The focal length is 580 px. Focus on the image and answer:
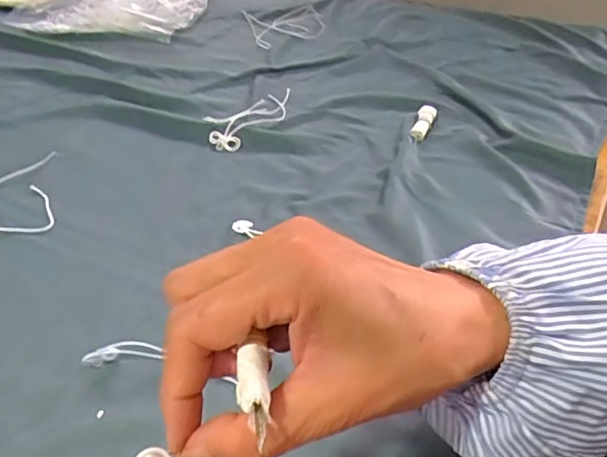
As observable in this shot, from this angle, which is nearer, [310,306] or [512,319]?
[310,306]

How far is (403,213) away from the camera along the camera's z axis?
521 millimetres

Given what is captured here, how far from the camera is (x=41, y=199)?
56.4cm

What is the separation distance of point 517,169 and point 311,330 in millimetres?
434

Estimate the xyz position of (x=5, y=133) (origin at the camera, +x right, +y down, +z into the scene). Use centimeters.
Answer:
(-34.1, -10.9, 66.5)

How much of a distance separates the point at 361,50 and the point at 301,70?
11.3 cm

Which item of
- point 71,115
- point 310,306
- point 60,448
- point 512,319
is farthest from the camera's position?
point 71,115

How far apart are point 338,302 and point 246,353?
3.8 centimetres

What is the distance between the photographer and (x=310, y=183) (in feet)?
1.90

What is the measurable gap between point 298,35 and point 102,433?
27.59 inches

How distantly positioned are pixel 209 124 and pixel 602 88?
475 millimetres

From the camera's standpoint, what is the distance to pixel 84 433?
0.35m

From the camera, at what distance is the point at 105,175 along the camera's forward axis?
596 millimetres

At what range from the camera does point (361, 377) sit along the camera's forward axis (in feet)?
0.67

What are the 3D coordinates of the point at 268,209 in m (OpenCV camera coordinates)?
(-0.033, -0.018, 0.547)

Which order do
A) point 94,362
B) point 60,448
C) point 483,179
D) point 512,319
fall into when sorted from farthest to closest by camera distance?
point 483,179 → point 94,362 → point 60,448 → point 512,319

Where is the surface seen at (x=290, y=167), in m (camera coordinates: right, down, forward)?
(-0.013, -0.064, 0.611)

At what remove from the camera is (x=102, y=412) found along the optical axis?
0.36m

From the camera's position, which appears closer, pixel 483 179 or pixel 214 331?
pixel 214 331

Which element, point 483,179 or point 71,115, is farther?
point 71,115

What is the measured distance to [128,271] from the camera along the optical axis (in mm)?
494

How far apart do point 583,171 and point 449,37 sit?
0.39m

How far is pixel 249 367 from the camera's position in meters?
0.20
